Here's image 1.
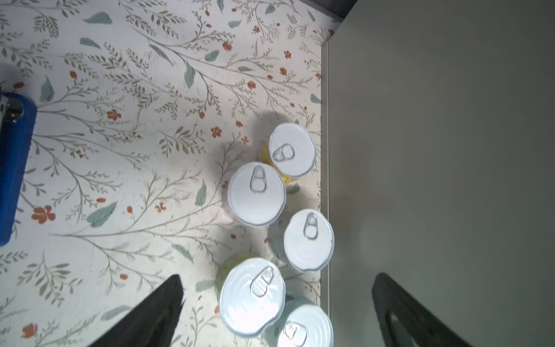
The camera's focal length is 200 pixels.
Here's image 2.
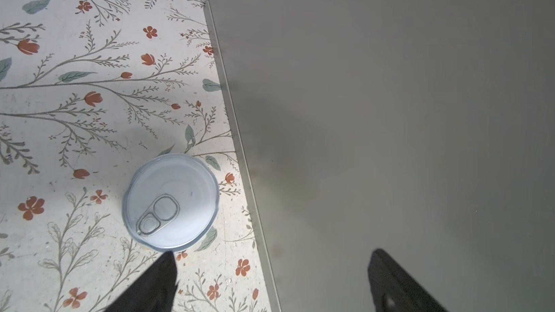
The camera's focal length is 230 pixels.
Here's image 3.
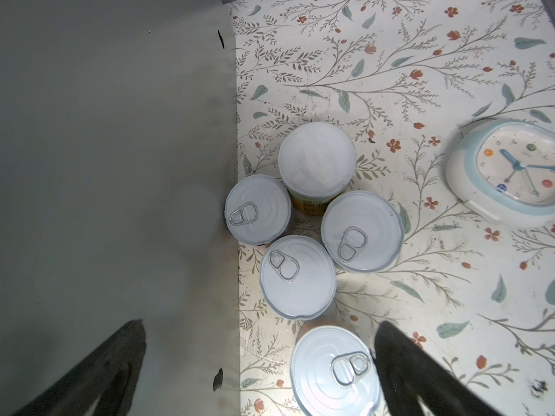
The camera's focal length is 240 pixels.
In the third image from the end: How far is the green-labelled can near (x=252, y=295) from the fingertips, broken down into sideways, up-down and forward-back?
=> 1.0 inches to the left, then 4.7 inches down, then 2.9 inches forward
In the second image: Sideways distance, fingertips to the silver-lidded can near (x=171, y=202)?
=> 3.2 inches to the left
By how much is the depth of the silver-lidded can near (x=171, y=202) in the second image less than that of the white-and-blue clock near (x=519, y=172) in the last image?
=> 1.9 inches
